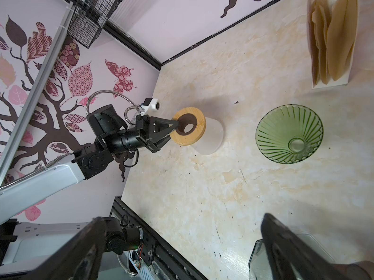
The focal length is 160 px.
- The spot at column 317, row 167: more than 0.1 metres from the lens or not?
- yes
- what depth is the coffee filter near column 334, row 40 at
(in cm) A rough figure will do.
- 26 centimetres
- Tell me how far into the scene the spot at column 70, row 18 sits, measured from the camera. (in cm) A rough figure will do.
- 62 centimetres
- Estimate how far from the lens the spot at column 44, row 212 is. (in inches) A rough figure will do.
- 25 inches
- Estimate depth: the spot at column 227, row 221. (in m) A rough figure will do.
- 0.37 metres
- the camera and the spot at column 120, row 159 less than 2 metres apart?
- yes
